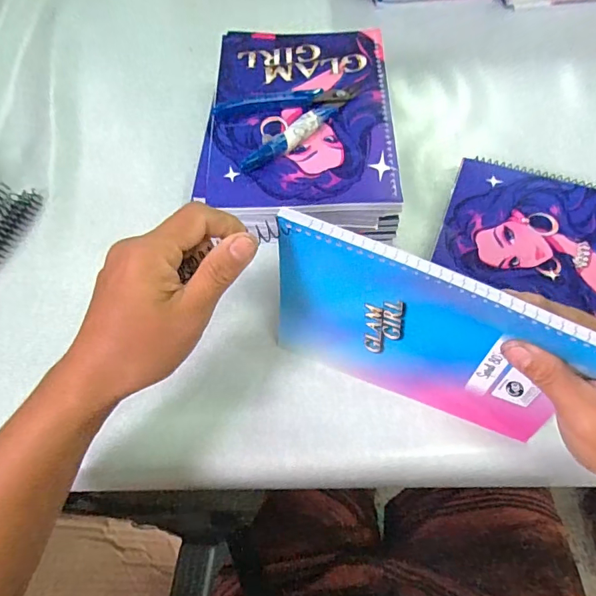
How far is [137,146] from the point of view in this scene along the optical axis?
1.567 ft

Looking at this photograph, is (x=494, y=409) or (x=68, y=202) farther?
(x=68, y=202)

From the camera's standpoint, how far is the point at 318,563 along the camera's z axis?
1.323 ft

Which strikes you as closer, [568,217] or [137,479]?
[137,479]

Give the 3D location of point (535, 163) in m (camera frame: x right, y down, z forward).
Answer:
(0.243, -0.137, 0.464)

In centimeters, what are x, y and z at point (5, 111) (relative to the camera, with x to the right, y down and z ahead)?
(-32.8, -21.0, 50.8)

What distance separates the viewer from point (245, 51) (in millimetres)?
410

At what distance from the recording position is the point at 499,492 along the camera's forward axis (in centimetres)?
45.6

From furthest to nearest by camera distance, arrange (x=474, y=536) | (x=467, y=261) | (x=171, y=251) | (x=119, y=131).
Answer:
(x=119, y=131) → (x=474, y=536) → (x=467, y=261) → (x=171, y=251)

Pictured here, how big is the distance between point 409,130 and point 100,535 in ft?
1.763

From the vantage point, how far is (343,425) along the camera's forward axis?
0.344 metres

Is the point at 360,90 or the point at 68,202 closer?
the point at 360,90

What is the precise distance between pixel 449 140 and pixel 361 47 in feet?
0.459

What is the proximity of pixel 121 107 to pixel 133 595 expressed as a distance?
52.8cm

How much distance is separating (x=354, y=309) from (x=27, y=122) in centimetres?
44.2

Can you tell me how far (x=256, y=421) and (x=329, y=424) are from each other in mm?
56

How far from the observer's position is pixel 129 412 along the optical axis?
35.2 cm

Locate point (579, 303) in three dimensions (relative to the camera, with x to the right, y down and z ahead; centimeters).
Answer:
(22.0, 0.4, 35.5)

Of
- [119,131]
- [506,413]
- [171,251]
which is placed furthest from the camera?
[119,131]

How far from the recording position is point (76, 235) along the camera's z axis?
43.6 cm

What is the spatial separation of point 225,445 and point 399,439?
0.129 metres

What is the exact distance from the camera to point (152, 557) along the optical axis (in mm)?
494

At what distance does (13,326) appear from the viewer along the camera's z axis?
394 millimetres
